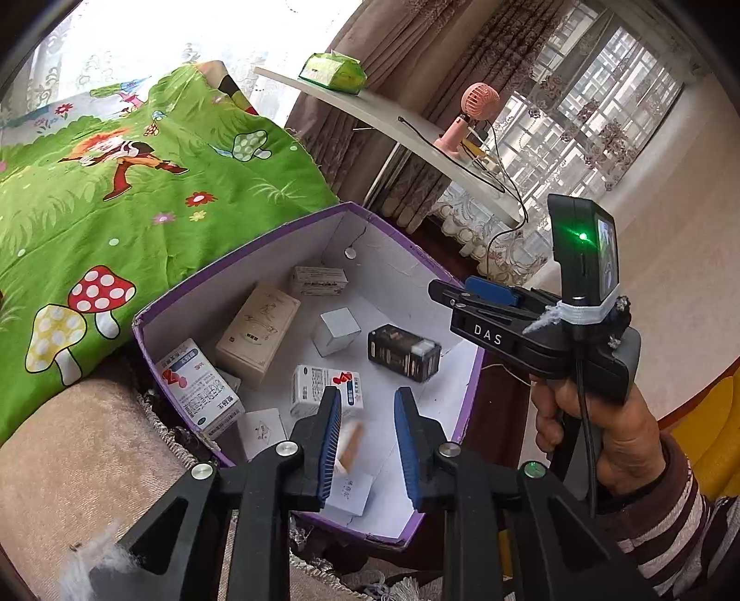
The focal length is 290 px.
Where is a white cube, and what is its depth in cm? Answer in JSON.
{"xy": [336, 331], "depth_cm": 31.3}
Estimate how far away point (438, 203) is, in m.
1.601
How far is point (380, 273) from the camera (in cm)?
40.0
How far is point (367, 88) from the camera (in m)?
0.842
